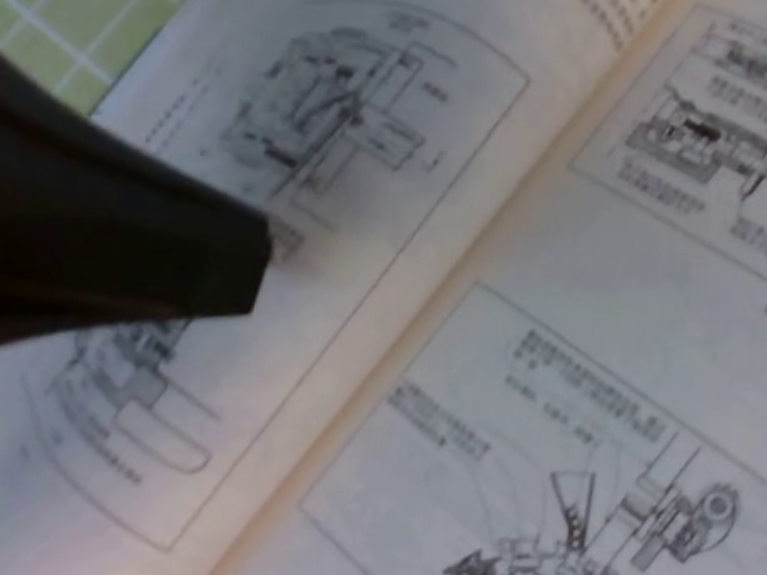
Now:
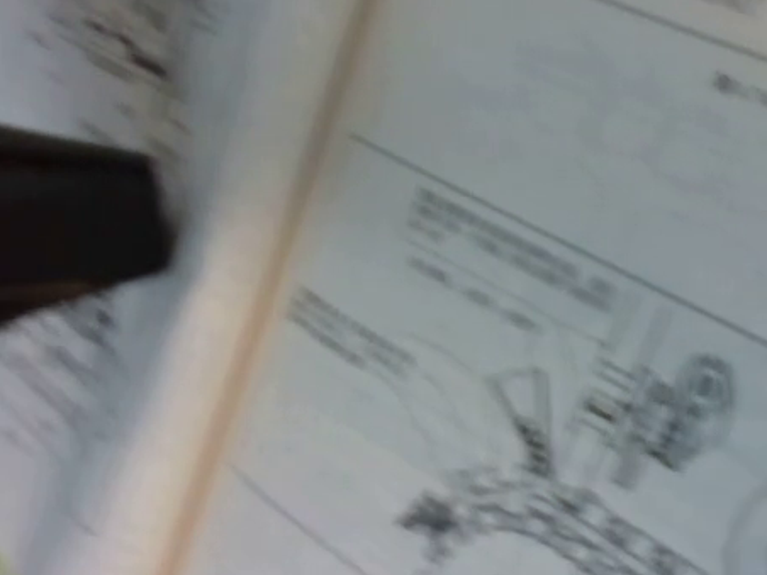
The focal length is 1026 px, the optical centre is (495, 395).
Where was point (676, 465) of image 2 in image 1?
[683, 558]
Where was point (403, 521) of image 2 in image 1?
[452, 571]
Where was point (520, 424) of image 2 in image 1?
[565, 510]
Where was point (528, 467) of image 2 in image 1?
[564, 543]
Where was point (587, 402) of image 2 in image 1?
[623, 502]
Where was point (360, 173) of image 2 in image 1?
[475, 303]
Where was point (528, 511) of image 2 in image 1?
out of view
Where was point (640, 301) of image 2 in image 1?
[679, 434]
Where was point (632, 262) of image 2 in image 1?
[677, 406]
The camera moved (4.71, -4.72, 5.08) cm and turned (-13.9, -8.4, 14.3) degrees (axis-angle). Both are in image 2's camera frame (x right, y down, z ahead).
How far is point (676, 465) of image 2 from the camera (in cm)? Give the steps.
Match in image 1: (683, 558)
Lens distortion: small
Without the rotation = (683, 558) rotated by (13.9, 8.4, -14.3) degrees = (847, 238)
Parallax in y = 238 - 465 = -227 px
Pixels from centre = 238 - 395 = -157 px
Depth = (focal length × move down - pixels from centre × move ahead) / parallax = (1026 × (-4.72) - (-157) × 5.08) / (-227) = (-4842.72 - (-797.56)) / (-227) = -4045.16 / (-227) = 17.8 cm
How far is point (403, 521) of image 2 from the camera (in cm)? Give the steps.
Match in image 1: (452, 571)
Lens distortion: small
Without the rotation = (452, 571) rotated by (13.9, 8.4, -14.3) degrees = (615, 309)
Parallax in x = 615 - 403 = 212 px
Pixels from centre = 615 - 495 = 120 px
Depth = (focal length × move right - pixels from centre × move ahead) / parallax = (1026 × 4.71 - 120 × 5.08) / 212 = (4832.46 - 609.6) / 212 = 4222.86 / 212 = 19.9 cm
